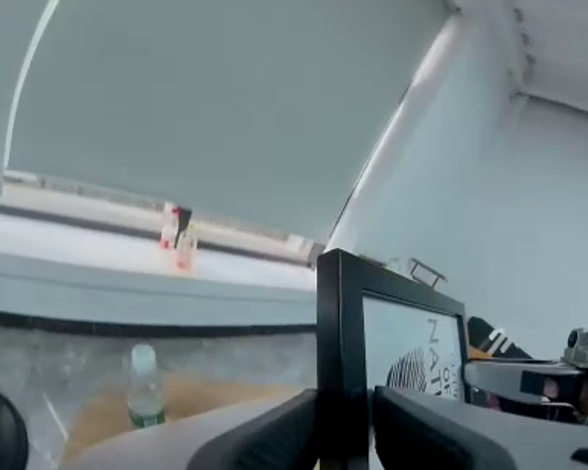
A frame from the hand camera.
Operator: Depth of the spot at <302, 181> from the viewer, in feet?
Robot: 4.8 feet
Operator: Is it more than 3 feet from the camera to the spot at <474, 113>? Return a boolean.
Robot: true
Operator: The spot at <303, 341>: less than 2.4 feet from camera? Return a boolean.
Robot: false
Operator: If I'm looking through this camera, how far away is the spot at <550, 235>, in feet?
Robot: 4.2 feet
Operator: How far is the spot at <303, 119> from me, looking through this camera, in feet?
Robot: 4.3 feet
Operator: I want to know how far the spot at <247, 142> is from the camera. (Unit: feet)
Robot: 4.1 feet
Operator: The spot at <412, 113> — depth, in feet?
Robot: 4.6 feet
